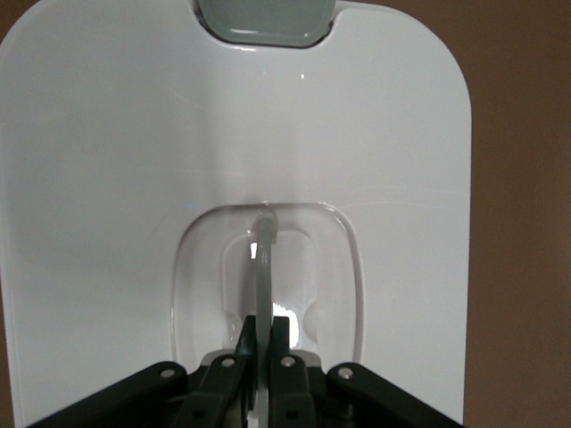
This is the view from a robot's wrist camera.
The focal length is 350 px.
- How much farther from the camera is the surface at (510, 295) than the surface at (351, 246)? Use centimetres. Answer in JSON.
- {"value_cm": 20.7}
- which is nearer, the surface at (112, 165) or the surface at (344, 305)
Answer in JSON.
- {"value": "surface at (112, 165)"}
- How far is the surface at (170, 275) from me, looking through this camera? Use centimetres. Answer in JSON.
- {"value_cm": 16.7}
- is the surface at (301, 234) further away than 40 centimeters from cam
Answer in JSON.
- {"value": false}
